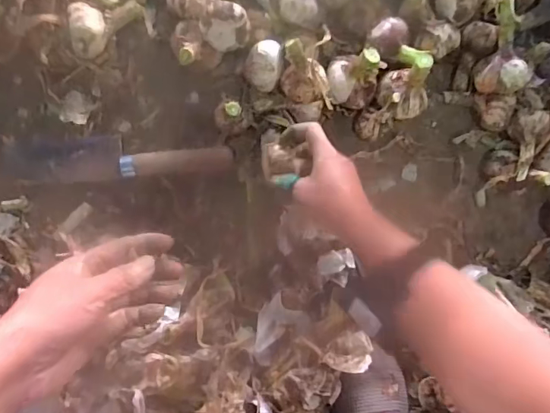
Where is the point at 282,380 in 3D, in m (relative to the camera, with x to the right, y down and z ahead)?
(0.008, 0.190, 0.484)

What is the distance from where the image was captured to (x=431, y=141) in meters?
0.55

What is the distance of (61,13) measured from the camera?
1.525 feet

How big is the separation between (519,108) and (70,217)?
1.786 feet

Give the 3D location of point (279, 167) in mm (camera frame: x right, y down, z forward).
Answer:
(4, -41, 460)

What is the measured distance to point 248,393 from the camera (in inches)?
19.10

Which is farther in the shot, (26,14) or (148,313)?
(26,14)

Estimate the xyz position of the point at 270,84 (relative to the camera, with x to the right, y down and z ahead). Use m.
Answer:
(-0.005, -0.135, 0.484)

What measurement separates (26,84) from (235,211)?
0.875 ft

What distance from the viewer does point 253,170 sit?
51.8 cm

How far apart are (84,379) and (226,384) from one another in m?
0.15

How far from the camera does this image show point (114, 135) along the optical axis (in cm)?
50.0

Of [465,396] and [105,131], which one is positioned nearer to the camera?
[465,396]

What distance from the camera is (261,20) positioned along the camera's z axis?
488 mm

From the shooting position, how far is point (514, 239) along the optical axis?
1.868 ft

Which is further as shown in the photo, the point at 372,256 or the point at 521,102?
the point at 521,102

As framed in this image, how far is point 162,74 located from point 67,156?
0.14 metres

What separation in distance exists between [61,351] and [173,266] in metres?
0.11

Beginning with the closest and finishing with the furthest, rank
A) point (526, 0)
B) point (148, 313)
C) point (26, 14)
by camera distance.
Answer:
1. point (148, 313)
2. point (26, 14)
3. point (526, 0)

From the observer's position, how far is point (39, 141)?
0.49 metres

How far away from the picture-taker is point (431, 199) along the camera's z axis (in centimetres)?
54.3

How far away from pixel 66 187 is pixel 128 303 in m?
0.20

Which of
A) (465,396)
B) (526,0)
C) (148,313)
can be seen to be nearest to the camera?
(465,396)
